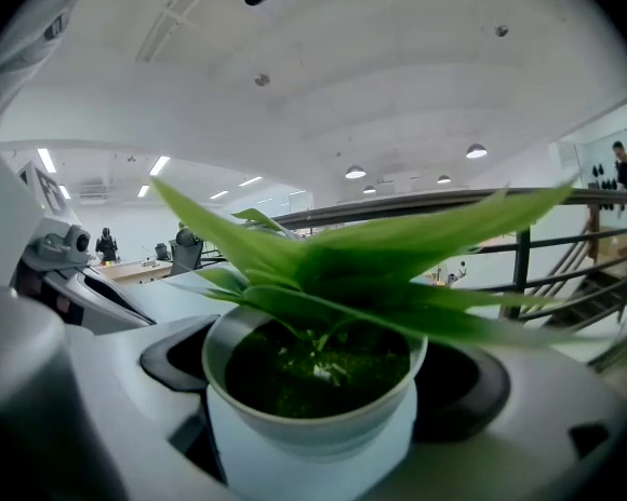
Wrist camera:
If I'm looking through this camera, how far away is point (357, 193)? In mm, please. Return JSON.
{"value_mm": 6841}
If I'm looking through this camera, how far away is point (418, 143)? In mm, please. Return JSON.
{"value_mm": 3991}
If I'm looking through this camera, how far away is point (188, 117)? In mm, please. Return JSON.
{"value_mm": 1529}
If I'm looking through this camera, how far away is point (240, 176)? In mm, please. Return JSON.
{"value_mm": 5291}
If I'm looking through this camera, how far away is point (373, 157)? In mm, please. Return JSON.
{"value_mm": 5014}
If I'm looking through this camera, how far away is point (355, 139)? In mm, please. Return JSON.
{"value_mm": 4113}
